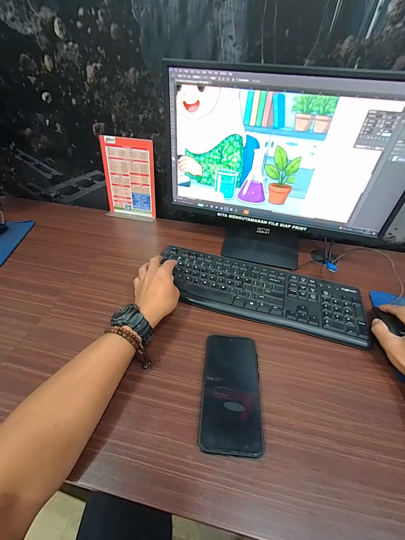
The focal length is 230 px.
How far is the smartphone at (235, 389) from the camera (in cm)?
33.4
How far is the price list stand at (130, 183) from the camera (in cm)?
66.9
